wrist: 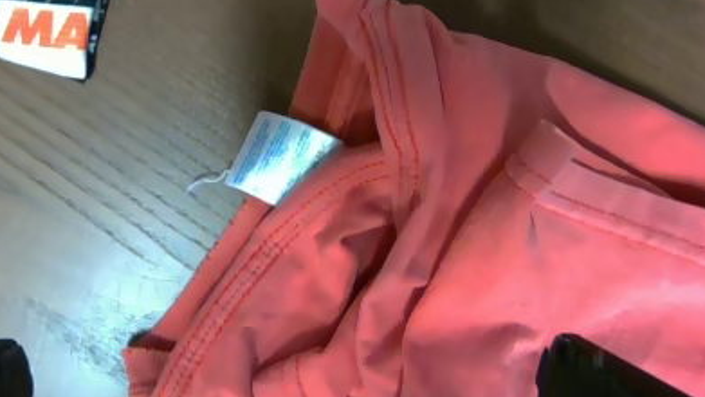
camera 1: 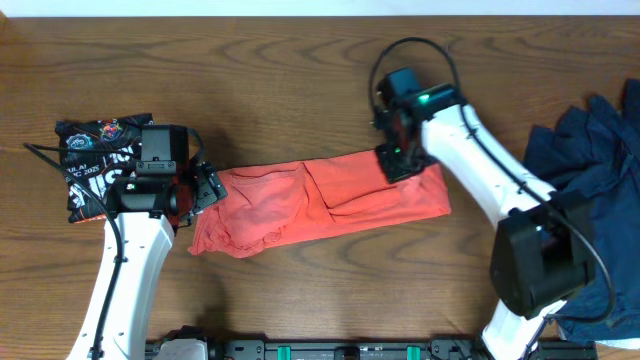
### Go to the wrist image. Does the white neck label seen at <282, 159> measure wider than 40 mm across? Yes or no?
no

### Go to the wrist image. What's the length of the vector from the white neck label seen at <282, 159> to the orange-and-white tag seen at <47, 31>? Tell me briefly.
Around 93 mm.

